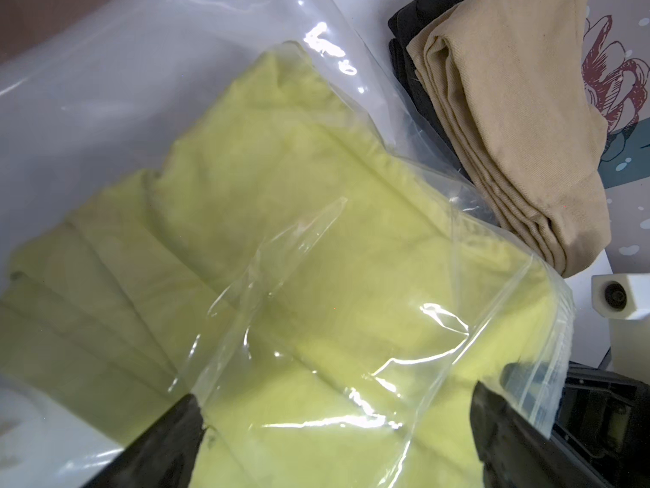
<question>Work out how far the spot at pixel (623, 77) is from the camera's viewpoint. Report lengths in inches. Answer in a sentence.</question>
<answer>From where the picture was taken, the spot at pixel (623, 77) is about 17.2 in away.</answer>
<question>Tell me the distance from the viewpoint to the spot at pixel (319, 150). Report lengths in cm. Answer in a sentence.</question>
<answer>From where the picture was taken, the spot at pixel (319, 150) is about 15.7 cm away.</answer>
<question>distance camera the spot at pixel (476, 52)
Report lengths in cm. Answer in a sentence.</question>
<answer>The camera sees the spot at pixel (476, 52) at a depth of 22.4 cm.</answer>
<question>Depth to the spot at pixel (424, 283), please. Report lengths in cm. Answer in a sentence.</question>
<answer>From the viewpoint of this photo, the spot at pixel (424, 283) is 16.4 cm away.</answer>
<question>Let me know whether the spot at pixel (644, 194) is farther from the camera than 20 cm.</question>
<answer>yes</answer>
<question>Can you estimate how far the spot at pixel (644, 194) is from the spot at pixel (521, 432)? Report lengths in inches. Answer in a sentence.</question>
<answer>The spot at pixel (521, 432) and the spot at pixel (644, 194) sit about 25.0 in from each other.</answer>
